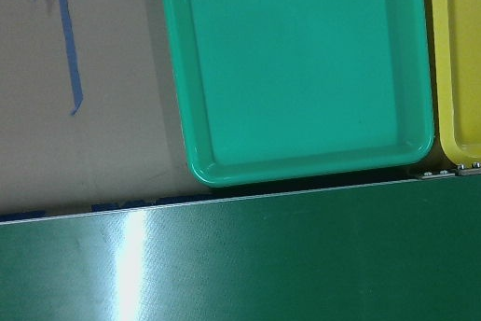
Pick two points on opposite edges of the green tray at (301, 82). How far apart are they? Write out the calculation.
Physical span ≈ 25.0 cm
Opposite edges: (177, 88), (428, 68)
Span in the image = √((428 − 177)² + (88 − 68)²) = 252 px
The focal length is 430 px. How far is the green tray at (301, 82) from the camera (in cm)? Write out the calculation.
Distance = focal length × physical span / span in the image = 430 × 25.0 / 252 = 42.7 cm
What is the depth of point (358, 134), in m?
0.462
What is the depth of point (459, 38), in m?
0.446
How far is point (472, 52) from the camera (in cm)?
44.8
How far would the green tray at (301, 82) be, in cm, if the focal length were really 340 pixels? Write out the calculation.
Distance = focal length × physical span / span in the image = 340 × 25.0 / 252 = 33.7 cm
